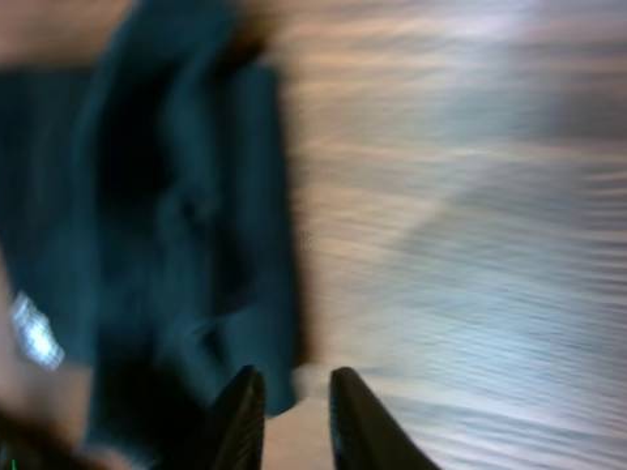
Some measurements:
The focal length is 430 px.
How far is the surface at (331, 165) located from the surface at (325, 402) in m? Format: JSON
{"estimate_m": 0.116}
Camera-to-surface at (331, 165) range in m? Format: JSON
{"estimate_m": 0.155}
Which of these is closer to the viewer: the surface at (574, 171) or the surface at (312, 109)? Format: JSON
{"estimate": "surface at (574, 171)"}
The surface at (463, 242) — depth in m? Format: JSON
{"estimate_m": 0.143}
What's the depth of the surface at (325, 402) in this frame in m? Format: JSON
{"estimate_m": 0.203}
Depth estimate for the surface at (541, 48), please. (in m) Format: JSON
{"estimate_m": 0.114}
What's the depth to the surface at (256, 257) in m? Format: JSON
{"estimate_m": 0.172}
how far the surface at (312, 109) from the surface at (574, 171)
(in m) Format: JSON
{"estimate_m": 0.083}
